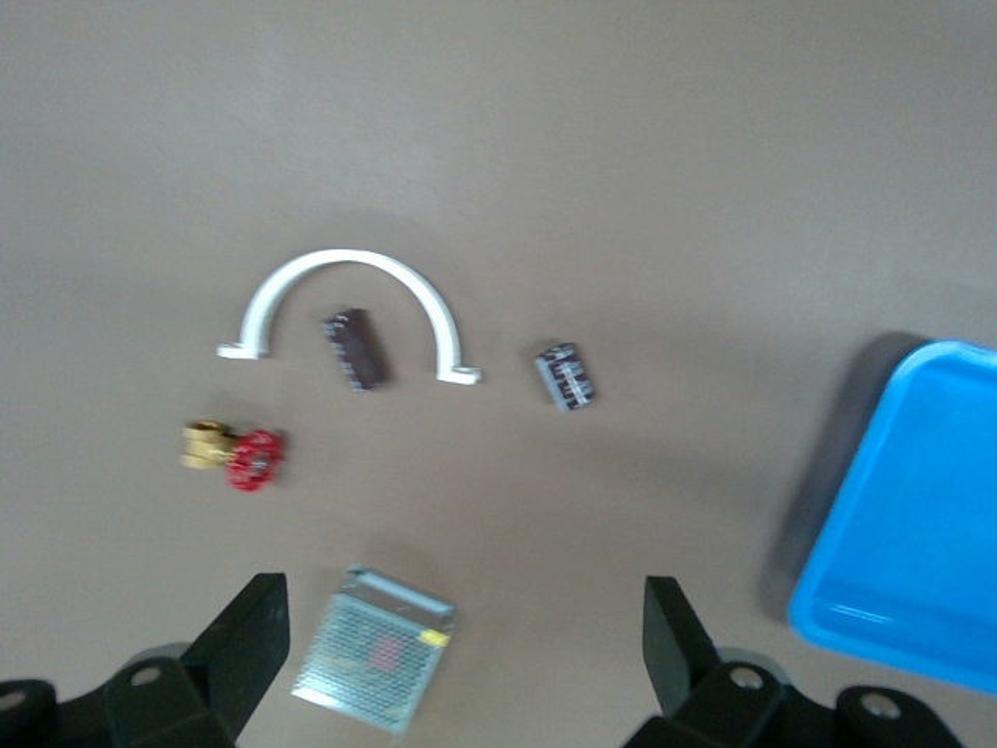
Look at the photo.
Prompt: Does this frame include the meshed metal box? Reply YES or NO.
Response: YES

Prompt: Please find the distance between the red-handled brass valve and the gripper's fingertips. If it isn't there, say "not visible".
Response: 36 cm

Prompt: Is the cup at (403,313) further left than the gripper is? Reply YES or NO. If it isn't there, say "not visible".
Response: not visible

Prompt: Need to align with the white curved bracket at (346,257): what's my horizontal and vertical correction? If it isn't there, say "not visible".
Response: left by 11 cm, up by 13 cm

